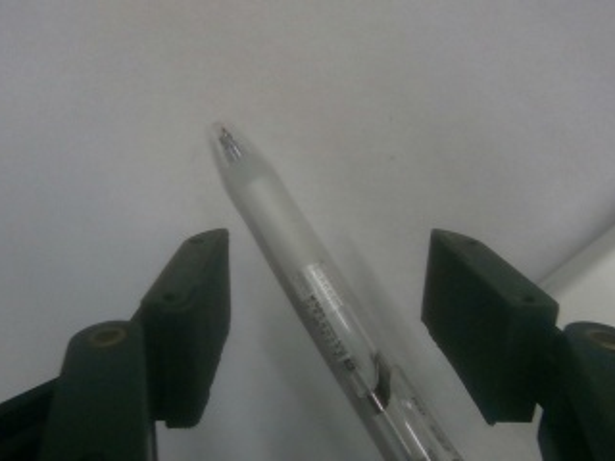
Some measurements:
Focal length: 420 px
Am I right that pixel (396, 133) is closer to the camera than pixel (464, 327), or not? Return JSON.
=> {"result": false}
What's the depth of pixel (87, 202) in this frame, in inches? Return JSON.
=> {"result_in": 5.0}
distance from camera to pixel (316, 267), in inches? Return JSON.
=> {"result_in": 5.0}
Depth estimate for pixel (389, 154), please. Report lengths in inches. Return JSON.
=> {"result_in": 5.6}
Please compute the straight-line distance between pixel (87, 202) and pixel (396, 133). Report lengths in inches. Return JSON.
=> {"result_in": 4.1}
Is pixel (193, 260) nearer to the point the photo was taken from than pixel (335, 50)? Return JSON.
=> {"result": true}
